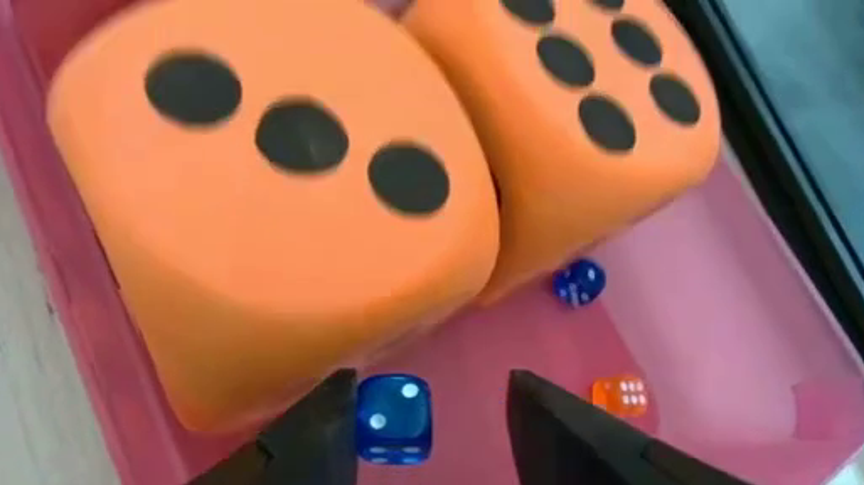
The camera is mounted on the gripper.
In a pixel editor, which arrow, left or right, would you hold to drag a marker placed on the tiny blue die seen at column 393, row 394 over to the orange die seen at column 620, row 396? Return JSON.
=> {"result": "right"}
Is there more horizontal room between the orange die seen at column 620, row 396 and the right edge of the photo than between it and the left edge? Return JSON.
=> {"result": "no"}
